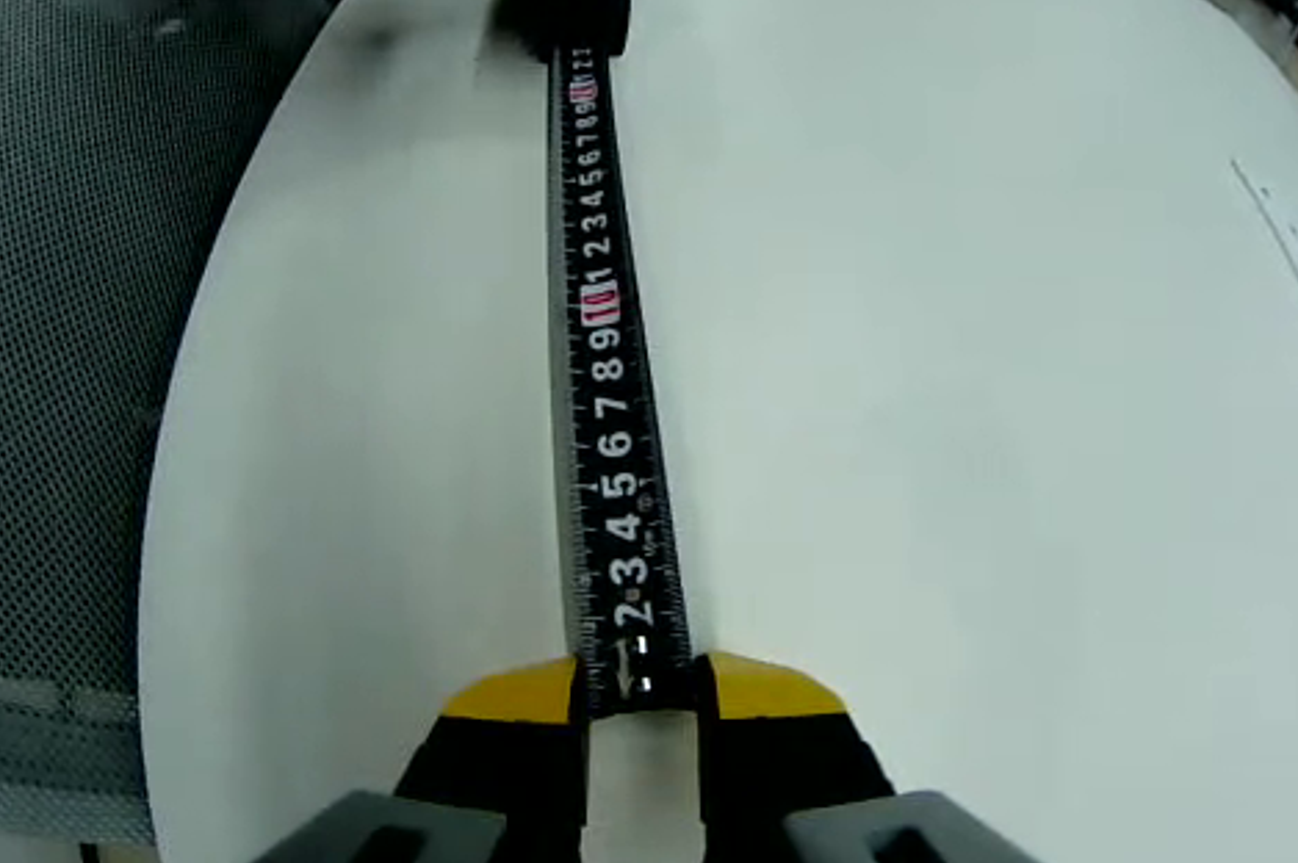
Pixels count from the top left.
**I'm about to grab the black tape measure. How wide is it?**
Approximately 2.3 cm.

